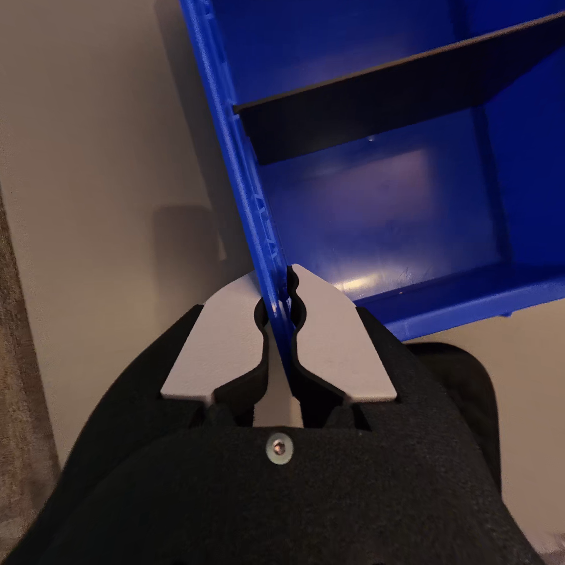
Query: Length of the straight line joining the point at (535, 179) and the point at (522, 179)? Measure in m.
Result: 0.008 m
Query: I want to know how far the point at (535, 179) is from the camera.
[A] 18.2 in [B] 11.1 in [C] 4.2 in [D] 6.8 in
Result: D
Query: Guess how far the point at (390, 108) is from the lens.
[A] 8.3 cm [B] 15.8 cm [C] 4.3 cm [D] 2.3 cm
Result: B
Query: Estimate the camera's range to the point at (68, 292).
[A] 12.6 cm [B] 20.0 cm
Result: B
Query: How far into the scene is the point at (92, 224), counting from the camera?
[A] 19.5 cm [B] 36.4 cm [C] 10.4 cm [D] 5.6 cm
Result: A
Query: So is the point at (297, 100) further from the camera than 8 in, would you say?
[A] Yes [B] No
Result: B
